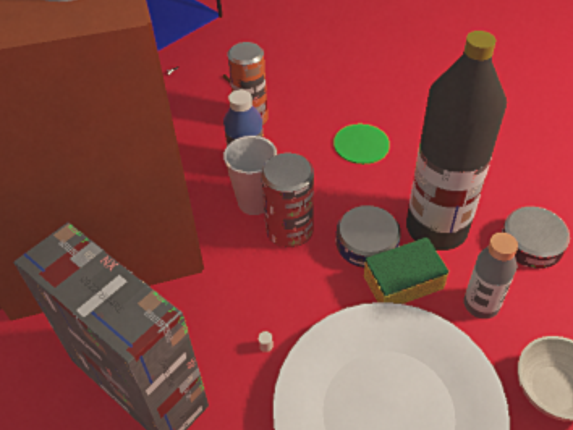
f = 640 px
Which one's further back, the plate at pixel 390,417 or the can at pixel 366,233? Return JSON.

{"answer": "can"}

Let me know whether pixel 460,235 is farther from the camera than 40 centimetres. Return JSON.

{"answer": true}

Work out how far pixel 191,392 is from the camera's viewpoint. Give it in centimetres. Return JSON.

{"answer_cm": 67.8}

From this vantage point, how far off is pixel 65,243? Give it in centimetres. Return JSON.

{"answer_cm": 63.1}

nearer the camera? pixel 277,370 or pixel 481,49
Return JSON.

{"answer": "pixel 481,49"}

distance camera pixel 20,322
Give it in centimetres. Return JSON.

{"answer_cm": 81.1}

